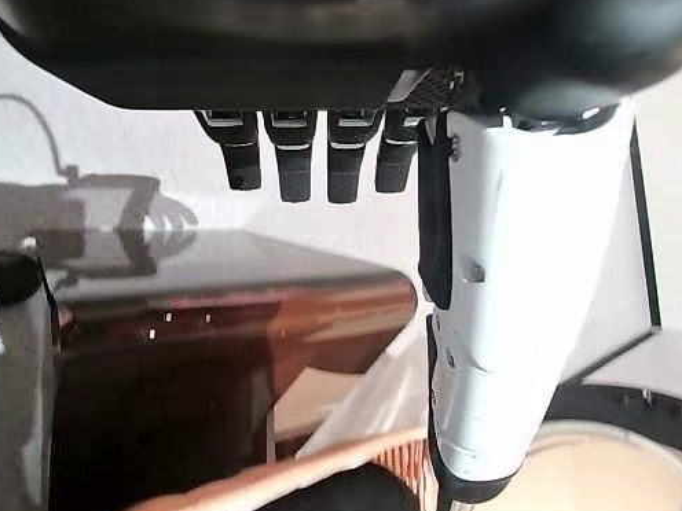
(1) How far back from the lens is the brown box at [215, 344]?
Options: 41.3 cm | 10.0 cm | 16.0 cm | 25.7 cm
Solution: 25.7 cm
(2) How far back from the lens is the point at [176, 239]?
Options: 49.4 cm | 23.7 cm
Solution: 49.4 cm
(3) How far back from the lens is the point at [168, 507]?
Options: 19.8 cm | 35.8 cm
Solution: 19.8 cm
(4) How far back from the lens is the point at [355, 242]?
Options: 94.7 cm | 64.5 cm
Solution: 64.5 cm
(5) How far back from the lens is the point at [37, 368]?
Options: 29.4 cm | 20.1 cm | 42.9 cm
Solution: 42.9 cm
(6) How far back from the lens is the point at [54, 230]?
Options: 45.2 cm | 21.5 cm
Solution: 45.2 cm
